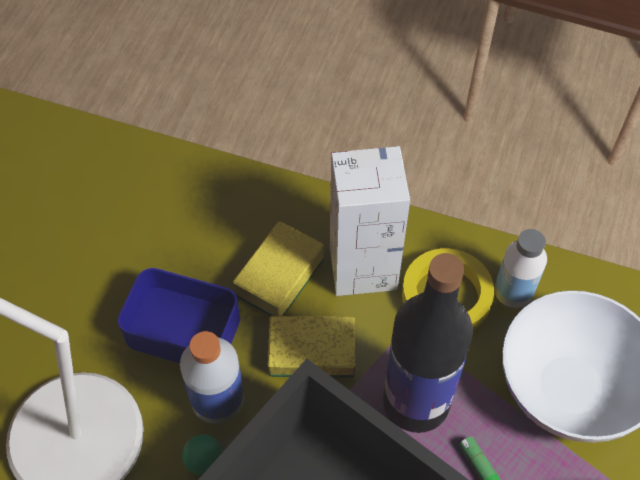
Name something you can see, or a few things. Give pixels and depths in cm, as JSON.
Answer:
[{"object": "sponge", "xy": [311, 343], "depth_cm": 108.1}]

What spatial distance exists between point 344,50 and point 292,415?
69.38 inches

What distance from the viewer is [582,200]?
235.6 centimetres

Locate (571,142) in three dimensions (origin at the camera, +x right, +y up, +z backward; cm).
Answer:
(64.5, 25.0, -244.9)

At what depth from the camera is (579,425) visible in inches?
41.44

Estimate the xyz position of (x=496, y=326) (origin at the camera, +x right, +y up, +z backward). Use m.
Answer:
(0.208, -0.102, -1.125)

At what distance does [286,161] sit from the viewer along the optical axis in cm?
241.8

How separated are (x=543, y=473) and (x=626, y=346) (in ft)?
0.574

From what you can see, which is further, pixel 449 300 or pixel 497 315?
pixel 497 315

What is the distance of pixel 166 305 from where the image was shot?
1.137m

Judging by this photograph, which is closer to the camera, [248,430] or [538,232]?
[248,430]

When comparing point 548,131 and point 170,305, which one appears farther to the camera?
point 548,131

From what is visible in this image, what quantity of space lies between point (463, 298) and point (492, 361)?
0.086 metres

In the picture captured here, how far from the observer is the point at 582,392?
3.536 ft

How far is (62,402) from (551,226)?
153.2 cm

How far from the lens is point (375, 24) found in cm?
266.4

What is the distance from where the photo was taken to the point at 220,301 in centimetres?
113.0

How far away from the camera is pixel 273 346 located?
3.541 feet
